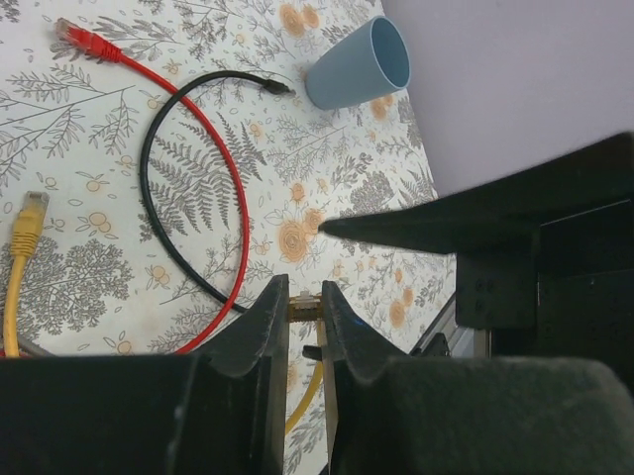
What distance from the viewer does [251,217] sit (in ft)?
1.253

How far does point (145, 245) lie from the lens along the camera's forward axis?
30.2 centimetres

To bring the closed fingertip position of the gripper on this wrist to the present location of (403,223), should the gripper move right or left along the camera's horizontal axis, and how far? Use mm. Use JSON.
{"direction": "right", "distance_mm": 40}

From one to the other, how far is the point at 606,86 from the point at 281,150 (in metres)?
0.472

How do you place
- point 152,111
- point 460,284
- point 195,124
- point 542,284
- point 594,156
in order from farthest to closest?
point 195,124, point 152,111, point 460,284, point 542,284, point 594,156

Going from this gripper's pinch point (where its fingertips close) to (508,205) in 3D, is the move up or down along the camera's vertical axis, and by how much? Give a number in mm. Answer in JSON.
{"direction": "up", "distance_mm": 31}

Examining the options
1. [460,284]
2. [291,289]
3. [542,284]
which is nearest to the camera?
[542,284]

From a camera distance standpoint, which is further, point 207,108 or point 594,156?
point 207,108

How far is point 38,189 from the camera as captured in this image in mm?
255

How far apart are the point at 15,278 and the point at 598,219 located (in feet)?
0.978

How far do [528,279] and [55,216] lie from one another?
283mm

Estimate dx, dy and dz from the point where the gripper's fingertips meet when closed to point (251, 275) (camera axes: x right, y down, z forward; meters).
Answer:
(-0.054, 0.015, 0.225)

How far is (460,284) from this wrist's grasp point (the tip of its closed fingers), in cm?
9.2

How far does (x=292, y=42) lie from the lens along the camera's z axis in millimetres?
455

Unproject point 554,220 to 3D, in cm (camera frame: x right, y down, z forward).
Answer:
(8.8, -0.8, 13.9)

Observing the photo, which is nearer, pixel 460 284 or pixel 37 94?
pixel 460 284

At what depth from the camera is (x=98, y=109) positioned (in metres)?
0.288

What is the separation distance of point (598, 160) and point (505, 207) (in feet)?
0.103

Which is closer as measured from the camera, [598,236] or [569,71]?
[598,236]

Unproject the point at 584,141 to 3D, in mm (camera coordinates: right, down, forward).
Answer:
(411, -149, 572)

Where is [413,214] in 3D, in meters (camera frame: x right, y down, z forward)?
(0.043, -0.011, 0.159)

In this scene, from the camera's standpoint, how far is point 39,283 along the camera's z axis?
24.9cm

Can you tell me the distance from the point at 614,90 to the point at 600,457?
680 mm

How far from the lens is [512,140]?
62.8cm

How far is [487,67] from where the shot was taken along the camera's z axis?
60.9 centimetres

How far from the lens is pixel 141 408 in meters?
0.031
